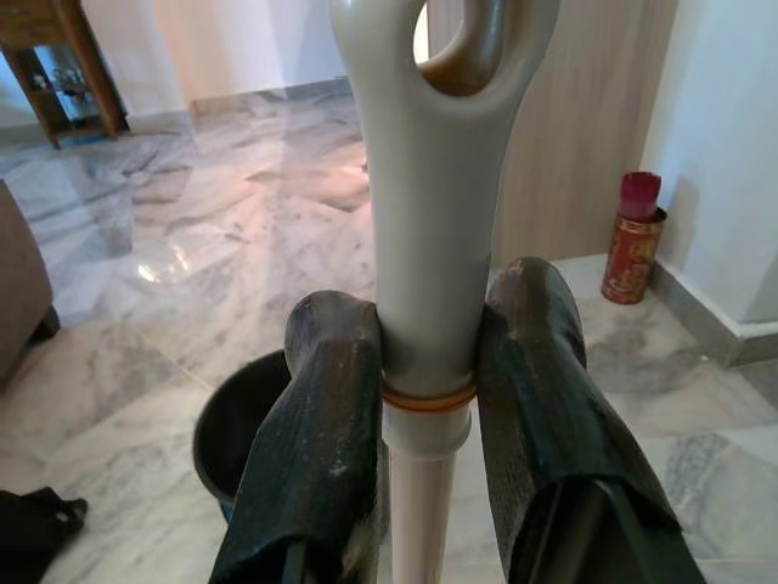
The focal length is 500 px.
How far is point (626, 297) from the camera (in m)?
1.201
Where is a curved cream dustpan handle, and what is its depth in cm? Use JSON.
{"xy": [439, 118], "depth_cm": 6.5}
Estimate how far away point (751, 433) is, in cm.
91.7
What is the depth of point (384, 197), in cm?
7.5
